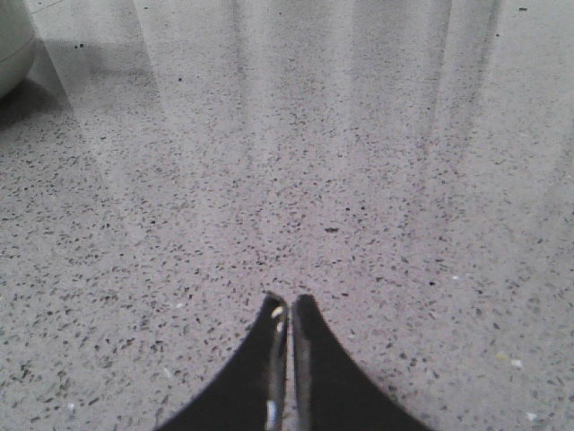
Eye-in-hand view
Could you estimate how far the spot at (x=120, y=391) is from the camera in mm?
about 144 mm

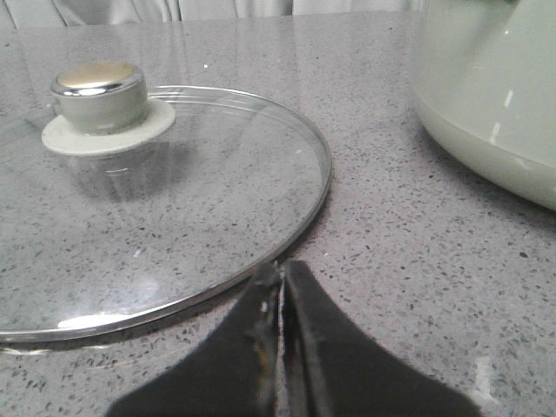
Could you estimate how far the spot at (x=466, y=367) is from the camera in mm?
about 148 mm

